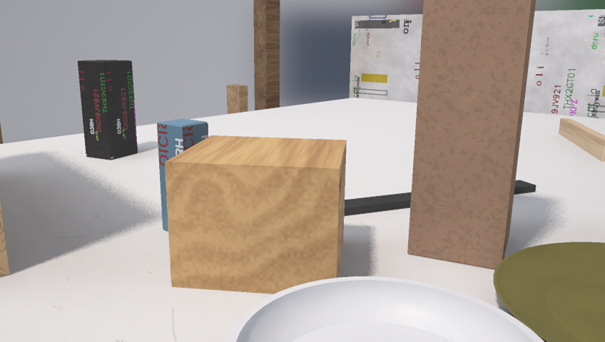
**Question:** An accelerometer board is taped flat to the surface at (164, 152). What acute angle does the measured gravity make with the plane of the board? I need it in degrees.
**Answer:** 0 degrees

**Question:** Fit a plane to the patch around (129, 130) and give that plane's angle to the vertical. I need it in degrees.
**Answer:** 0 degrees

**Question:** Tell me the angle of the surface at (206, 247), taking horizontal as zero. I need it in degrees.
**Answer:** 90 degrees

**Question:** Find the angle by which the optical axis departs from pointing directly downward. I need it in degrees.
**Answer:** 76 degrees

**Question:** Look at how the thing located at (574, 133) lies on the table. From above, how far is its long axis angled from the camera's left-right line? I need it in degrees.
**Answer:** 77 degrees

